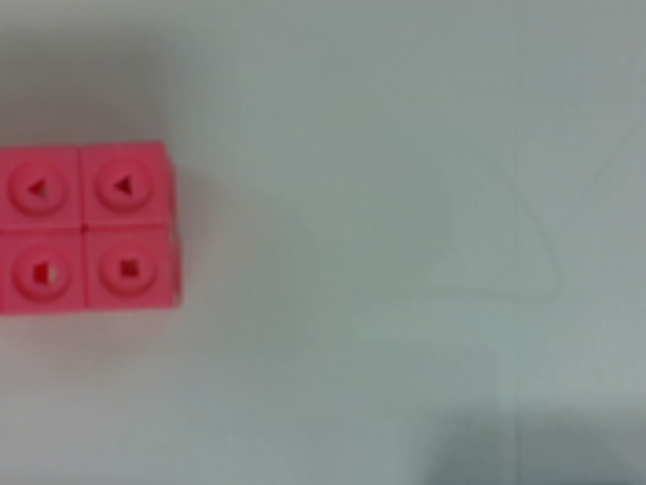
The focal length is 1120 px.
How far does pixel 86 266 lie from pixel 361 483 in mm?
98

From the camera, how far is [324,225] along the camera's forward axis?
0.30m

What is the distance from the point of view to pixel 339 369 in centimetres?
30.3

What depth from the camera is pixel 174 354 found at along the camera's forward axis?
30.0cm

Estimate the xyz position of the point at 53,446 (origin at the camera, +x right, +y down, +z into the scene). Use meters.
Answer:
(-0.072, 0.054, 0.297)

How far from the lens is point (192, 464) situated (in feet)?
0.98

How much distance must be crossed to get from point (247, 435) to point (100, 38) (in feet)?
0.37

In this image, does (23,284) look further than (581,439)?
No

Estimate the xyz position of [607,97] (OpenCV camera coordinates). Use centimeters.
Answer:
(7.7, -3.9, 31.1)

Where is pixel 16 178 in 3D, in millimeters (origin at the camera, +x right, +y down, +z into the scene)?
(-71, -15, 263)

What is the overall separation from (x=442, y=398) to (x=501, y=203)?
0.06 meters

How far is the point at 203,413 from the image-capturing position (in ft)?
0.98

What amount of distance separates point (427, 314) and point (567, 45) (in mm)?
82

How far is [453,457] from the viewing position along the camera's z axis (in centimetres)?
30.5

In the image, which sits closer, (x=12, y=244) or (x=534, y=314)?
(x=12, y=244)

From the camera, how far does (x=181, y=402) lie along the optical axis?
300 millimetres

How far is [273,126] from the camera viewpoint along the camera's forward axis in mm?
304

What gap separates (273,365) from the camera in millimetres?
302

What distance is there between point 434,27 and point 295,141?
0.160 ft

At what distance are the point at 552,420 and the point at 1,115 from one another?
0.17 metres
